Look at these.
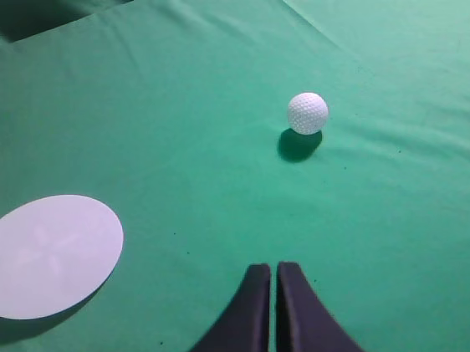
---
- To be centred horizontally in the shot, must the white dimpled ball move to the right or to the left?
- Left.
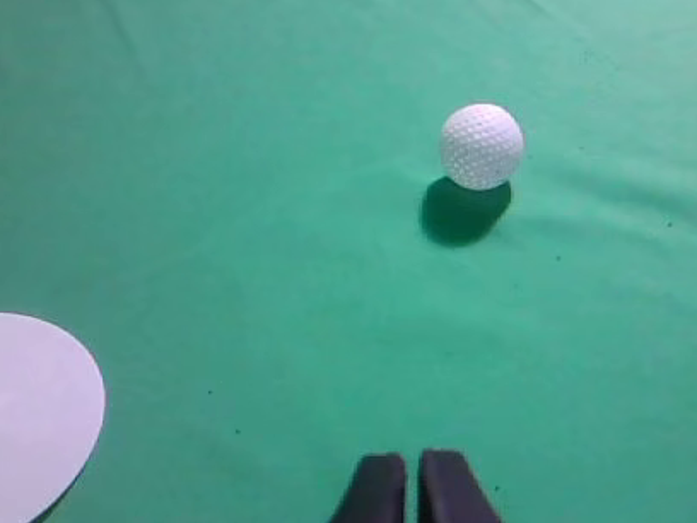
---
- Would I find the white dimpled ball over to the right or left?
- Right.
